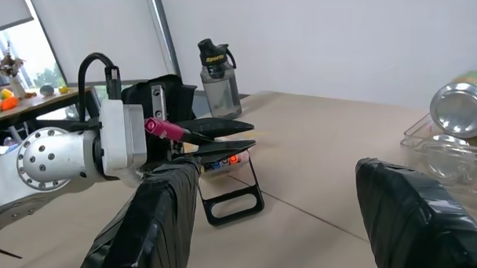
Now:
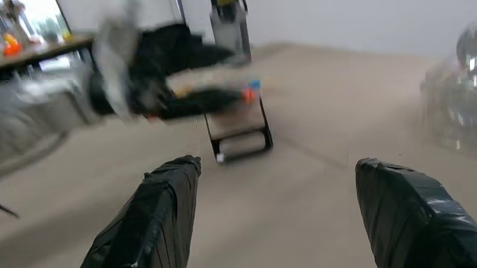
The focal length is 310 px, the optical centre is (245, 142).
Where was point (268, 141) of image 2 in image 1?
[259, 200]
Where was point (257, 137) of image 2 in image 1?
[248, 197]
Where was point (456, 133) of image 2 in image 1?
hidden
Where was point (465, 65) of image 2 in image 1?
[439, 123]
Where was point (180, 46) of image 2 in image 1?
moved
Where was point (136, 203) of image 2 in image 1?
on the gripper
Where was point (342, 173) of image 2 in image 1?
[332, 231]
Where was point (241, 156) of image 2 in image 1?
[232, 215]
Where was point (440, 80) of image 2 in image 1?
[418, 137]
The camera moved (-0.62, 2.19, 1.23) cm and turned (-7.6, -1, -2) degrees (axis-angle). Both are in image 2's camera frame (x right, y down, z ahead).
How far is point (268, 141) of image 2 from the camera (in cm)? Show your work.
Match in image 1: (259, 200)
Lens distortion: small
Corrected for the turn = (259, 200) rotated by (7.6, 1, 2) degrees = (263, 159)
Parallax in y = 159 − 141 = 18 px
Pixels from centre = 159 − 142 = 17 px
Depth = (focal length × move down − pixels from centre × move ahead) / parallax = (310 × 2.19 − 17 × 1.23) / 18 = (678.9 − 20.91) / 18 = 657.99 / 18 = 36.6 cm
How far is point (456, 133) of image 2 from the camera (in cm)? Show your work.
Match in image 1: hidden, so can't triangulate
Depth by eye ≈ 32.4 cm
